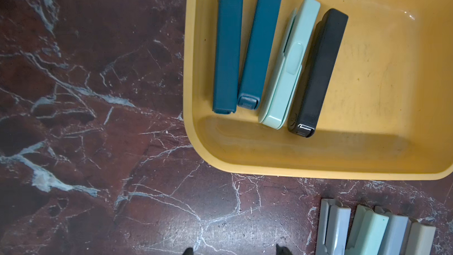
lateral correction for the yellow tray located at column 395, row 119 ... 10 in right
forward reach from the jaw tips to the yellow tray ... 9 in
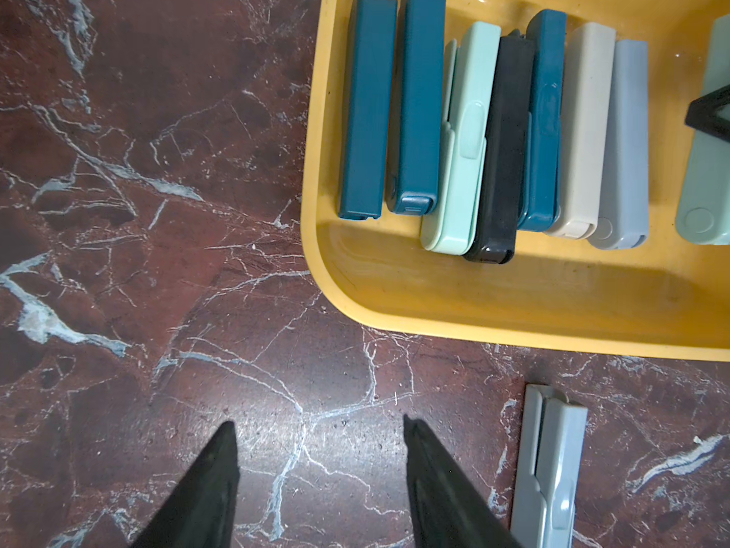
lateral correction for the yellow tray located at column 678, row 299 ... 12 in right
forward reach from the jaw tips to the yellow tray ... 7 in
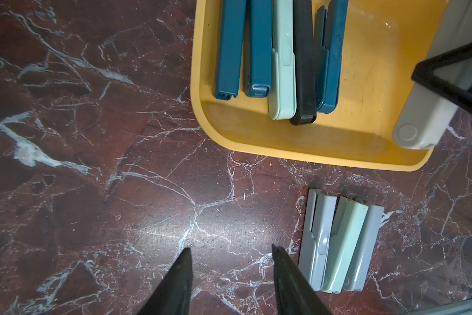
lateral correction for the yellow tray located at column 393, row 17 ... 10 in right
forward reach from the jaw tips to the yellow tray ... 12 in
